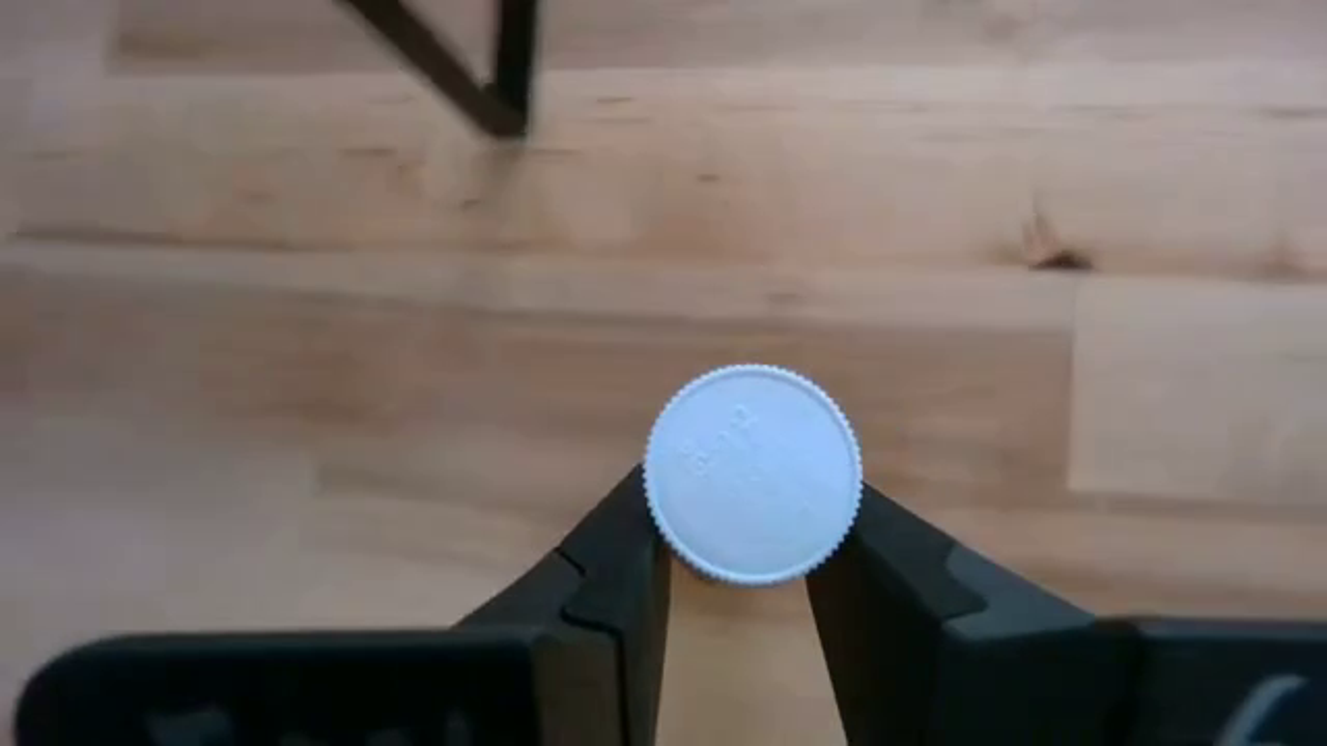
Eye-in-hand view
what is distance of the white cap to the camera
approximately 7.9 centimetres
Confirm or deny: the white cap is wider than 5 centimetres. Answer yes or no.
no
